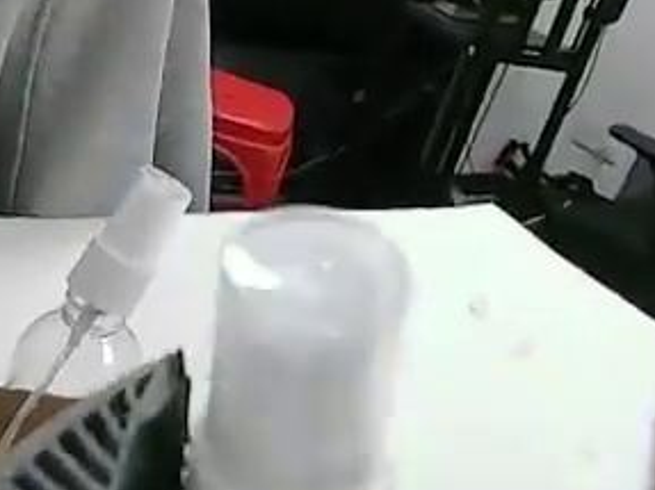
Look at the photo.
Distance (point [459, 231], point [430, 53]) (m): 1.437
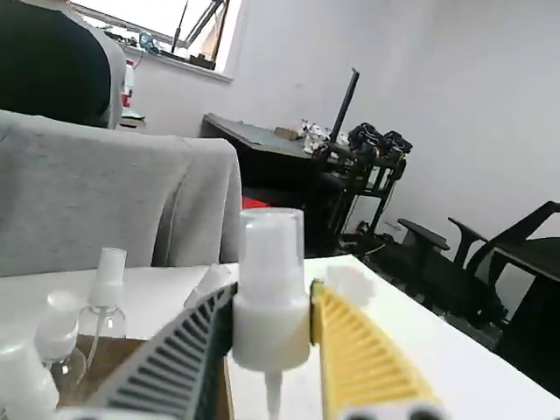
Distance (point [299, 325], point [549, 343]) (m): 1.541
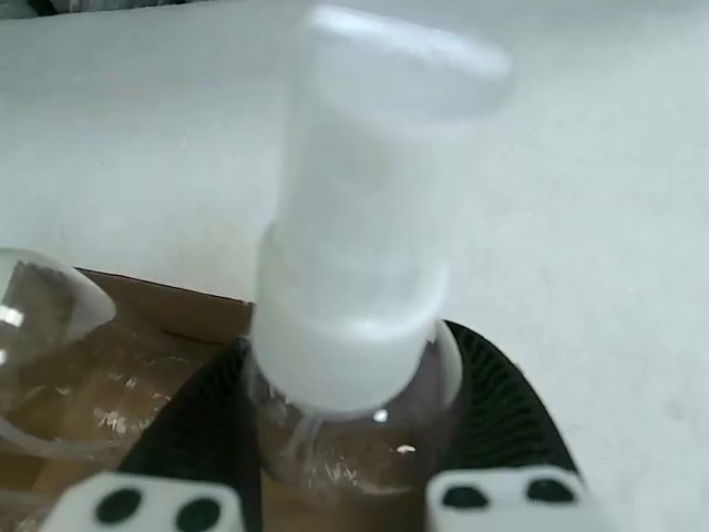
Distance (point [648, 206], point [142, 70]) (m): 0.231
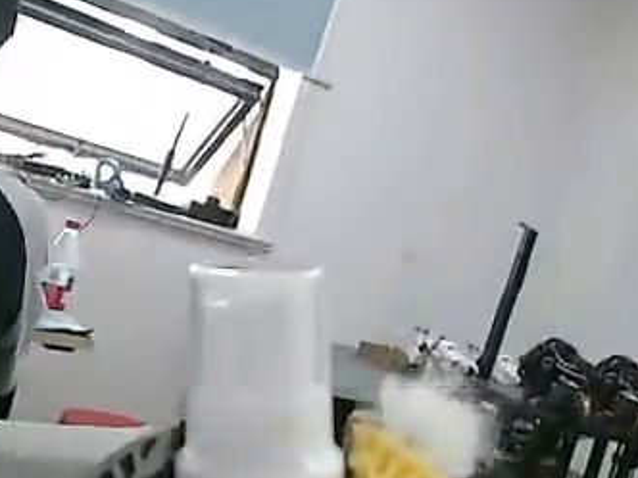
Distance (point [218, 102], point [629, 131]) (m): 1.342
